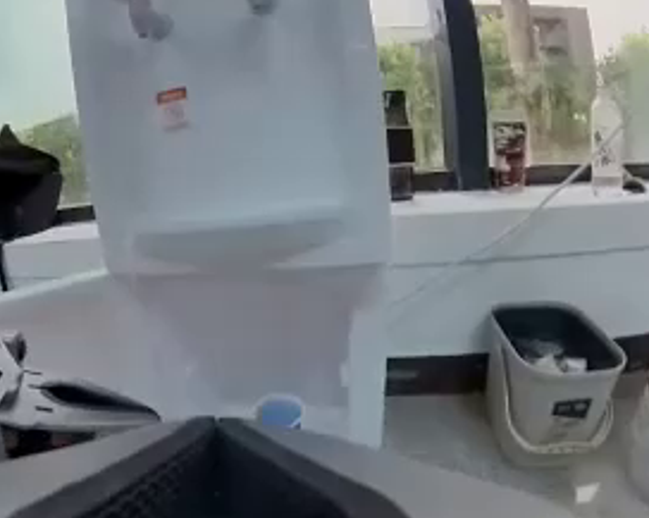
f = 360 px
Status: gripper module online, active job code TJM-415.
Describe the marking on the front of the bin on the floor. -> The bin has a small dark rectangular label with pale markings on its front.
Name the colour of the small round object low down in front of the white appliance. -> The small round object is blue.
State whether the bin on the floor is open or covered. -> Open at the top
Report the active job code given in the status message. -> The active job code is TJM-415.
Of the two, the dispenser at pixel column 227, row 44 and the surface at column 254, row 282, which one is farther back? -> I'd go with the surface at column 254, row 282.
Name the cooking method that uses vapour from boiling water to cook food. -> Steaming
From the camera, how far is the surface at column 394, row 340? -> Somewhere near 0.704 metres.
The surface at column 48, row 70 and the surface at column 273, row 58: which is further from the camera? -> The surface at column 48, row 70.
